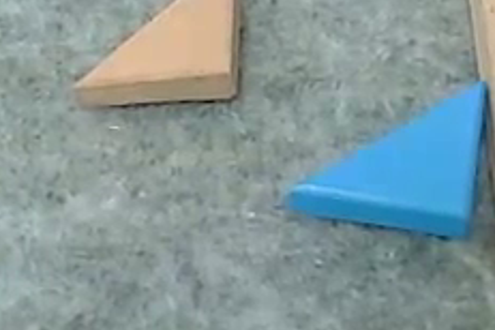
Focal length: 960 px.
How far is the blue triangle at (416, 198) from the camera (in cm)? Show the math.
True size ≈ 2.3 cm
Edge pixels: (380, 136), (438, 236)
Size in pixels = sqrt((438 - 380)^2 + (236 - 136)^2) = 116 px
Distance = focal length * true size / size in pixels = 960 * 2.3 / 116 = 19.0 cm
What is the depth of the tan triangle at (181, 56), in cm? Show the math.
True size ≈ 2.3 cm
Edge pixels: (151, 20), (220, 101)
Size in pixels = sqrt((220 - 151)^2 + (101 - 20)^2) = 106 px
Distance = focal length * true size / size in pixels = 960 * 2.3 / 106 = 20.8 cm
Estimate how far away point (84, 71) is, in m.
0.217
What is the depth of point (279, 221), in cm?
19.5
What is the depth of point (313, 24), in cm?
21.7
